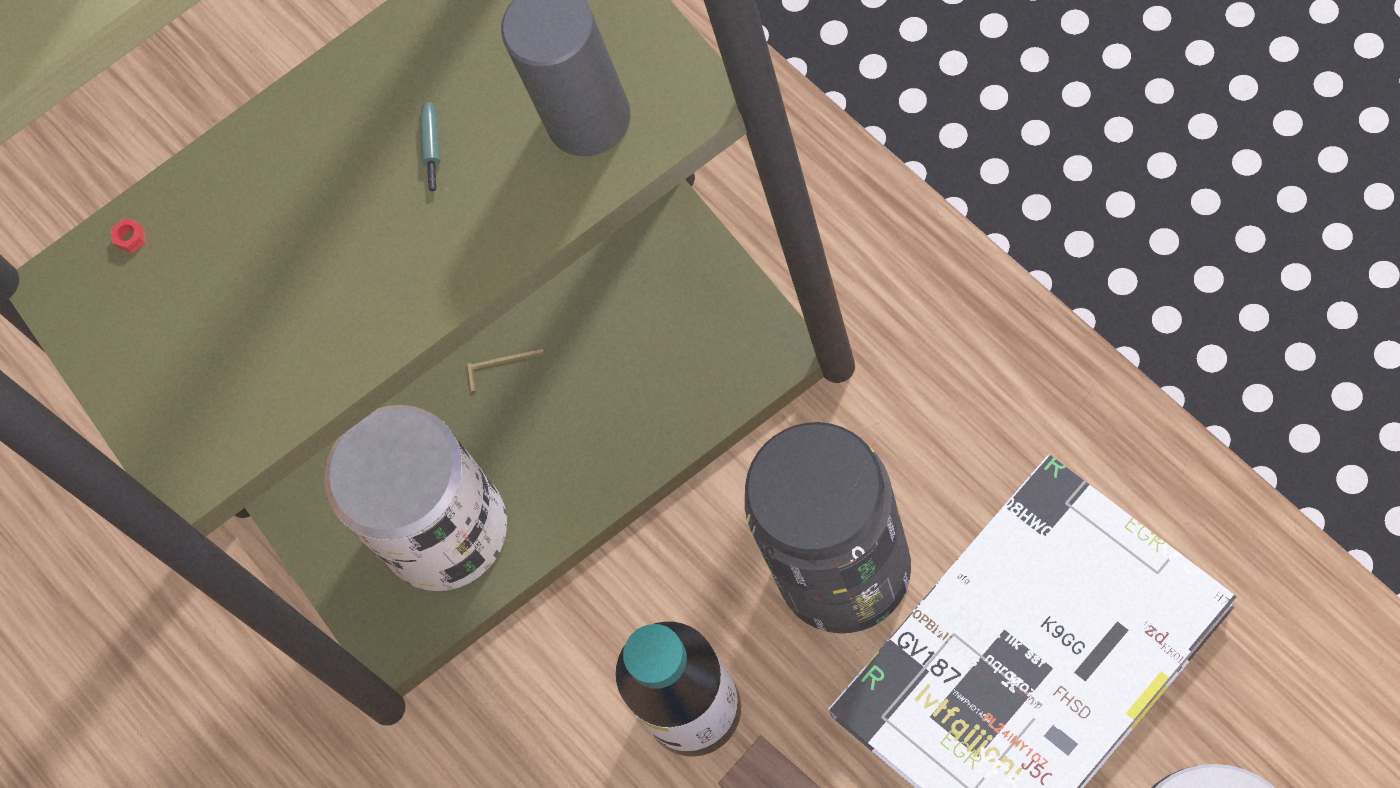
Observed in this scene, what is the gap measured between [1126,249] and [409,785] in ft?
3.080

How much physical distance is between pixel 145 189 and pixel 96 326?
2.69 inches

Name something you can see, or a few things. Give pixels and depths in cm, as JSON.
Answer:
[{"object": "cylinder", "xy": [567, 73], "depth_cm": 97.2}, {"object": "nut", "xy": [122, 230], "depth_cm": 106.4}]

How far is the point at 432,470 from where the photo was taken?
4.016ft

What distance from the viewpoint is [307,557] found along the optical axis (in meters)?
1.338

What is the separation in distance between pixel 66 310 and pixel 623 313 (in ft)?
1.263

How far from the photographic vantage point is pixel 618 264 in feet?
4.494

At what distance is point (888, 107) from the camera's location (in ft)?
6.838

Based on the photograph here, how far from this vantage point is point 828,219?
137.8cm

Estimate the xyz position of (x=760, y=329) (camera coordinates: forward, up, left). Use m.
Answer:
(1.342, 0.037, -0.034)

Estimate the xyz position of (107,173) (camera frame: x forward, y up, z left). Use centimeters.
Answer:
(146.7, 13.7, 36.9)

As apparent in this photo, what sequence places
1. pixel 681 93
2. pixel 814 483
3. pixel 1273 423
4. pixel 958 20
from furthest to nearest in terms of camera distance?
pixel 958 20 > pixel 1273 423 > pixel 814 483 > pixel 681 93

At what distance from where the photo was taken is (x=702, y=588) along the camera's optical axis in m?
1.313

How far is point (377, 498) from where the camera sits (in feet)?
4.015

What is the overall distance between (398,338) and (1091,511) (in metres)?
0.428

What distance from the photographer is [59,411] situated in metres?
1.415

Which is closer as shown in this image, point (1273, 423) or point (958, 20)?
point (1273, 423)

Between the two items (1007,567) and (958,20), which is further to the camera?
(958,20)
